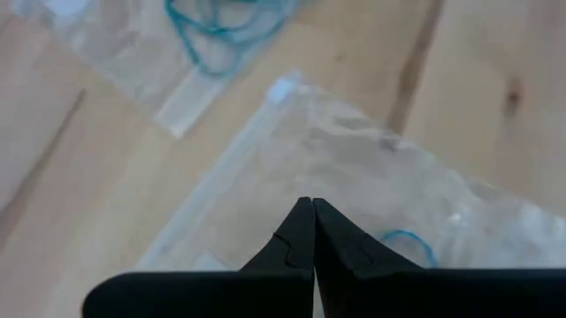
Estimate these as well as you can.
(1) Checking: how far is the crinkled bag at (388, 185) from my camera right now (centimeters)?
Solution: 14.8
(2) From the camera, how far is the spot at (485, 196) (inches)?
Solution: 5.7
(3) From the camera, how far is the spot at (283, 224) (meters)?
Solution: 0.079
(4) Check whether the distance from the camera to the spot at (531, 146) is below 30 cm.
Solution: yes
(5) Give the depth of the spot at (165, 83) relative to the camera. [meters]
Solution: 0.166
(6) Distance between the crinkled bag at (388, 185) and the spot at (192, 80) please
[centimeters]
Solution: 12.4
